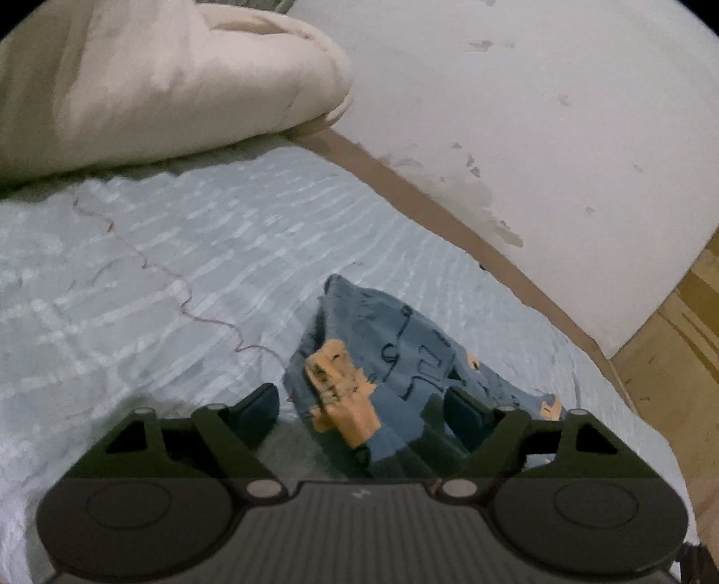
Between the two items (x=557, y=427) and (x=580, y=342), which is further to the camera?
(x=580, y=342)

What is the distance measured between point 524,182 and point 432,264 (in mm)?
1047

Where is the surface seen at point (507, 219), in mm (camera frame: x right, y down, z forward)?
(593, -371, 1256)

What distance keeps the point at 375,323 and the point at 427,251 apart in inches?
11.31

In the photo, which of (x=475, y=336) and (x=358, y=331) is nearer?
(x=358, y=331)

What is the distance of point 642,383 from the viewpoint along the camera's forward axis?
996 mm

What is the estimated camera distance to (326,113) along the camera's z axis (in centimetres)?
66.7

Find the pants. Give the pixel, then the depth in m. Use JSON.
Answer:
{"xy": [405, 342], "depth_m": 0.190}

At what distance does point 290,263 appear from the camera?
24.1 centimetres

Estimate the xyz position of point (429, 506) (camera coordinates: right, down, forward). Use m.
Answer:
(0.013, 0.037, 0.054)

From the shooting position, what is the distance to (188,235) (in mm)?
196

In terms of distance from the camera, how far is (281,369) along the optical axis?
0.161 meters

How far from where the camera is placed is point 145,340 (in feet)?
0.402

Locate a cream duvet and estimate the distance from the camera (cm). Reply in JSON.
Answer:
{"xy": [157, 81], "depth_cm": 16.0}

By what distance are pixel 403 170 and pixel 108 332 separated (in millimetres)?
1363

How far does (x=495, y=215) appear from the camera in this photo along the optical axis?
1.263 meters

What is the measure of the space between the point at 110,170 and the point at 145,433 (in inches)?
8.96

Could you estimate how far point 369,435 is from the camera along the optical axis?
0.403ft

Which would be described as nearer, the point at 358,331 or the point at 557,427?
the point at 557,427
